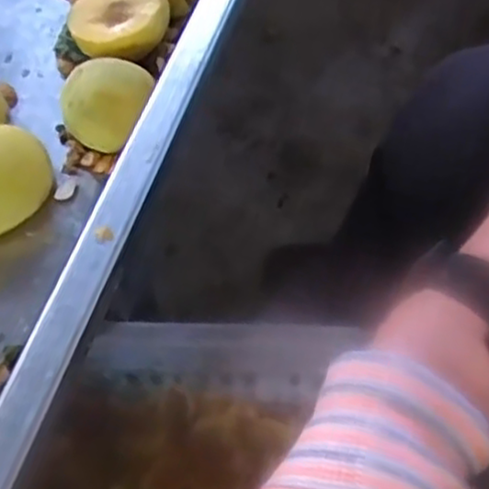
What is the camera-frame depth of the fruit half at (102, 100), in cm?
41.8
